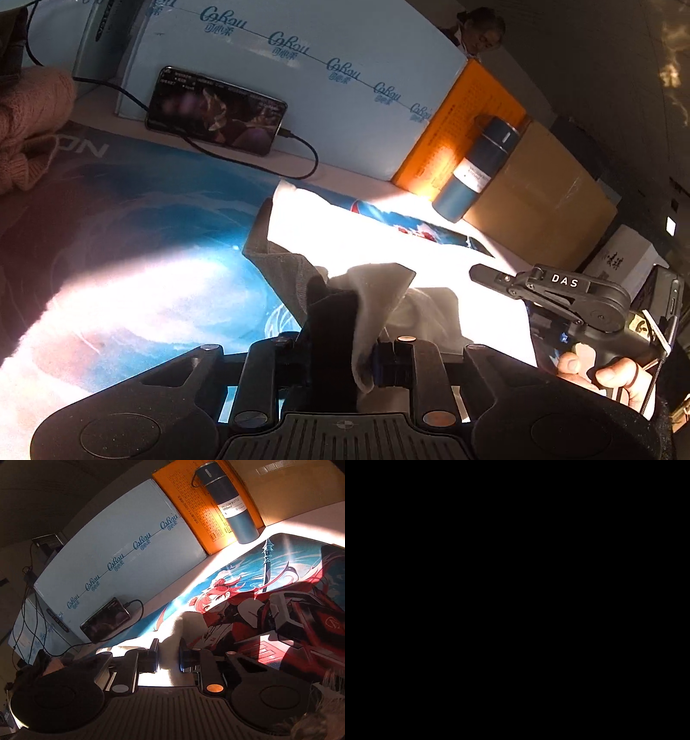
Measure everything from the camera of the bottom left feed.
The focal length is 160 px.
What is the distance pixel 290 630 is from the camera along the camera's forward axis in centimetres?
12.6

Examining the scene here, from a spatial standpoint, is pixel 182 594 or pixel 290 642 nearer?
pixel 290 642

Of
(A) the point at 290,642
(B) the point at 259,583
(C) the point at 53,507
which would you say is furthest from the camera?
(C) the point at 53,507

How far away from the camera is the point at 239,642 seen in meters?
0.162

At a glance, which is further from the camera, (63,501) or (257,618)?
(63,501)

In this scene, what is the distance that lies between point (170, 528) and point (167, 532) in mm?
12

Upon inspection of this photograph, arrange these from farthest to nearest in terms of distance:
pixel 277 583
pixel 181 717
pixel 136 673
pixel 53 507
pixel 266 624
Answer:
pixel 53 507
pixel 277 583
pixel 266 624
pixel 136 673
pixel 181 717

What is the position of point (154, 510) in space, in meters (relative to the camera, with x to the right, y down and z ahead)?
(-0.029, -0.231, 0.355)

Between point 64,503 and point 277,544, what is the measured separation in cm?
377.7

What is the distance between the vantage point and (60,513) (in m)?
2.660

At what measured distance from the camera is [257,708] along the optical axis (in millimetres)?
41

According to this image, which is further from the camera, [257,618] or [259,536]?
[259,536]

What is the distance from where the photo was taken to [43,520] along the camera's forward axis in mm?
2270

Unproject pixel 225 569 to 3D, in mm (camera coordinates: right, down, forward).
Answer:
(121, -69, 311)

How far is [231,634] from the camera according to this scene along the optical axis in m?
0.178

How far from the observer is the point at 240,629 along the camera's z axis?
0.175 meters

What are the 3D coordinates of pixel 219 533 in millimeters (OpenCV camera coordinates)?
(141, -186, 389)

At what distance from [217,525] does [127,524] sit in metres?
0.232

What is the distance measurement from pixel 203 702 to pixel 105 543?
400 millimetres

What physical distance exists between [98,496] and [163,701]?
437.7 centimetres

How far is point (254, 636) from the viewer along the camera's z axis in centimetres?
15.3

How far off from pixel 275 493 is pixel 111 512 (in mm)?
426

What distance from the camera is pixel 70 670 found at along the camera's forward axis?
64mm
